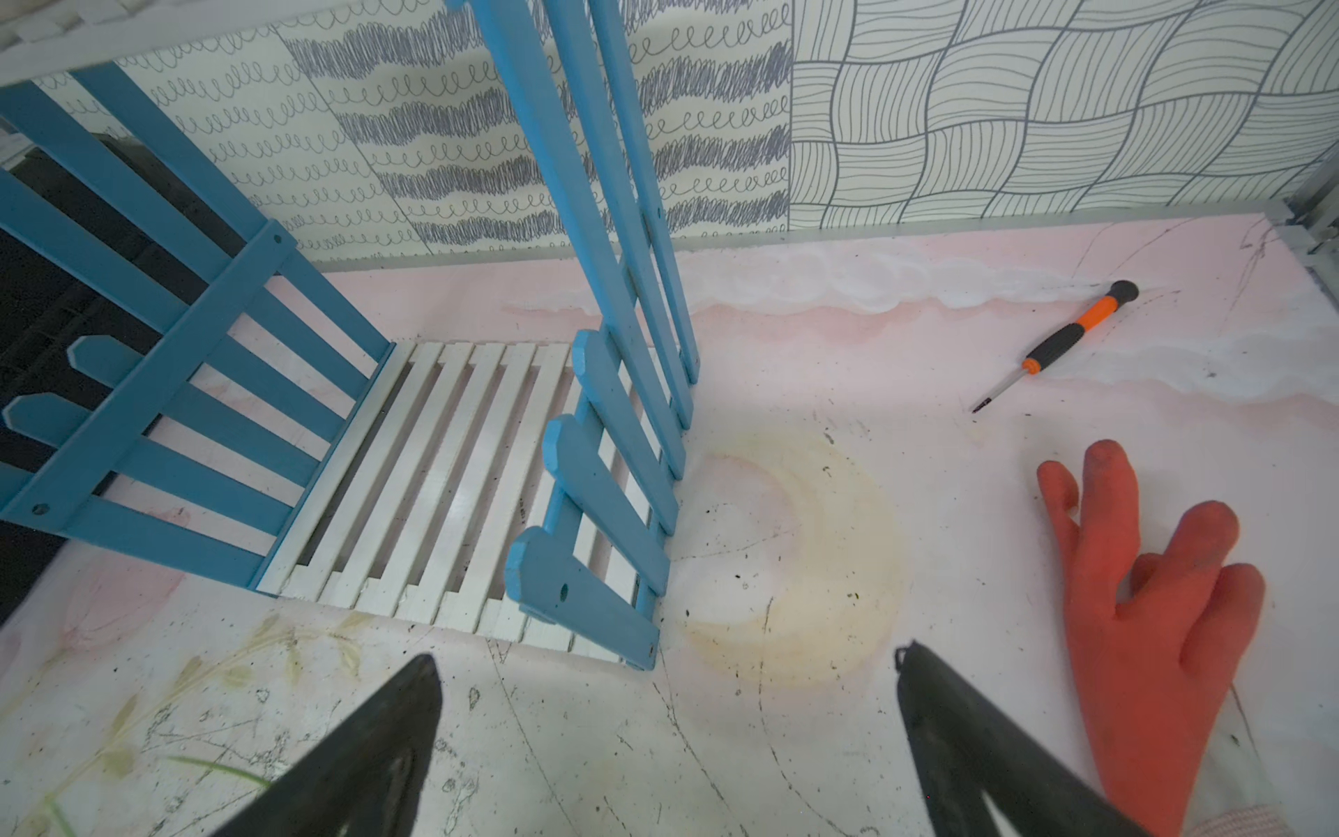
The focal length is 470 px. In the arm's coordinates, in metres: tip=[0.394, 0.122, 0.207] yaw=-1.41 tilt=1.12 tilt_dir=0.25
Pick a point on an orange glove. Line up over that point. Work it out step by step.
Orange glove: pixel (1160, 646)
Spot straight below the gripper: (731, 745)
Gap right in the picture ≈ 0.193 m
Gap up in the picture ≈ 0.032 m
Picture right, in the arm's axes = (cos(yaw), sin(yaw)) = (cos(-1.41), sin(-1.41)) = (0.160, -0.987)
Picture up, in the arm's axes = (-sin(yaw), cos(yaw)) = (0.987, 0.160)
Move = gap right × picture right + gap up × picture up = 0.193 × (0.160, -0.987) + 0.032 × (0.987, 0.160) = (0.062, -0.185) m
New position = tip + move = (0.394, 0.122) + (0.062, -0.185) = (0.456, -0.063) m
Distance to move = √(0.062² + (-0.185)²) = 0.195 m
Lined up before moving (within 0.02 m)? 0.195 ≥ 0.02, so no
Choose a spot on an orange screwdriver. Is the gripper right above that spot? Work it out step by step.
Orange screwdriver: pixel (1057, 344)
Spot straight below the gripper: (731, 745)
Gap right in the picture ≈ 0.232 m
Gap up in the picture ≈ 0.204 m
Picture right, in the arm's axes = (cos(yaw), sin(yaw)) = (cos(-1.41), sin(-1.41)) = (0.160, -0.987)
Picture up, in the arm's axes = (-sin(yaw), cos(yaw)) = (0.987, 0.160)
Move = gap right × picture right + gap up × picture up = 0.232 × (0.160, -0.987) + 0.204 × (0.987, 0.160) = (0.238, -0.196) m
New position = tip + move = (0.394, 0.122) + (0.238, -0.196) = (0.632, -0.074) m
Distance to move = √(0.238² + (-0.196)²) = 0.308 m
Lined up (within 0.02 m)? 0.308 ≥ 0.02, so no
